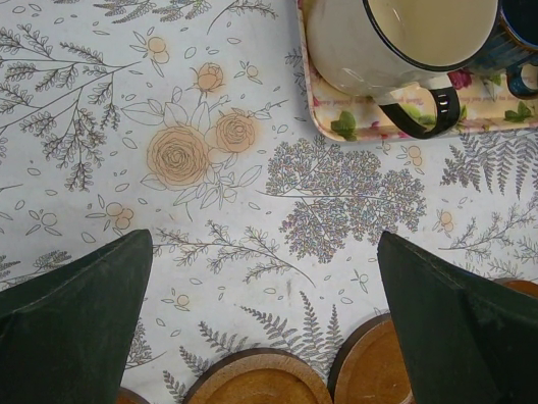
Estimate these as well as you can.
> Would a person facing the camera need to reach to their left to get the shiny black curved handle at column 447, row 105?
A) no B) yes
B
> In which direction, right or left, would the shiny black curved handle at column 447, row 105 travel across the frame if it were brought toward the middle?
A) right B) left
B
